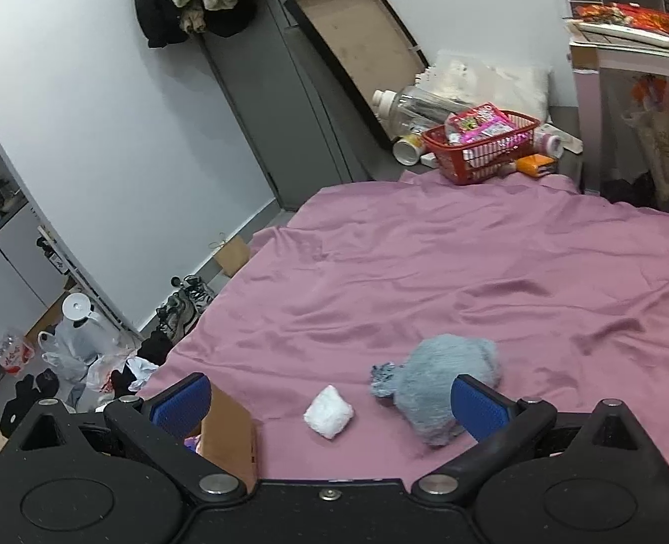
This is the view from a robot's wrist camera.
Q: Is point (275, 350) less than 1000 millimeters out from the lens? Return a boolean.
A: true
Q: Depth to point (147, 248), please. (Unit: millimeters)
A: 1327 millimeters
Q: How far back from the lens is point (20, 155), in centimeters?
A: 87.8 centimeters
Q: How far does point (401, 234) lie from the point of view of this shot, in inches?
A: 21.0 inches
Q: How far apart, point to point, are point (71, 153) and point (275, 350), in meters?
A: 1.140 meters
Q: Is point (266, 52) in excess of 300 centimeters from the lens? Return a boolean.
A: false
